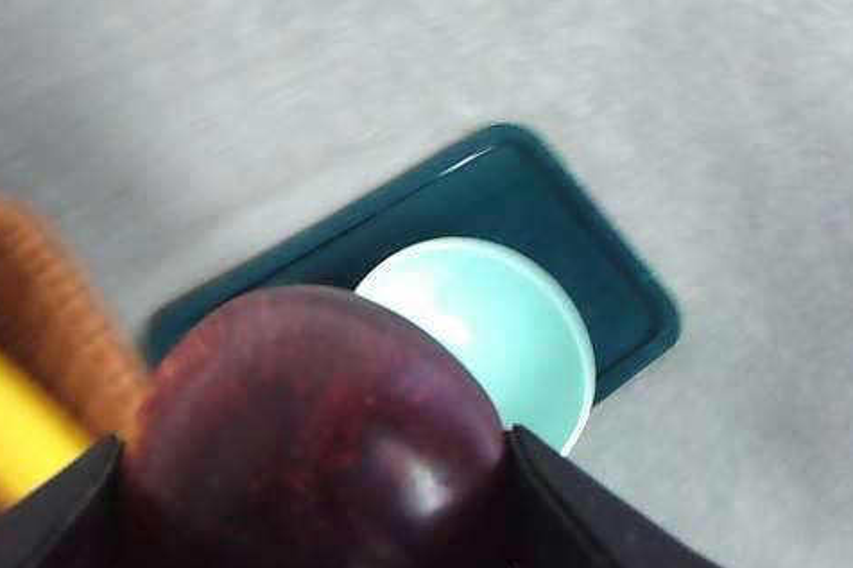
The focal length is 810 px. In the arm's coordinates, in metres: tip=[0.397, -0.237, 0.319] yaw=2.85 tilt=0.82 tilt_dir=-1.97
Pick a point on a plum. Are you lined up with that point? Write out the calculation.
Plum: at (314, 504)
Spot straight below the gripper: (324, 454)
Offset right in the image ≈ -0.005 m
Offset up in the image ≈ -0.012 m
Image right, in the arm's axes = (cos(yaw), sin(yaw)) = (cos(2.85), sin(2.85)) = (-0.958, 0.287)
Image up, in the arm's axes = (-sin(yaw), cos(yaw)) = (-0.287, -0.958)
Move = offset right × image right + offset up × image up = -0.005 × (-0.958, 0.287) + (-0.012) × (-0.287, -0.958) = (0.008, 0.010) m
Goal = tip + move = (0.397, -0.237) + (0.008, 0.010) = (0.405, -0.227) m
Length of the move = √(0.008² + 0.010²) = 0.013 m
Lined up (within 0.02 m)? 0.013 < 0.02, so yes
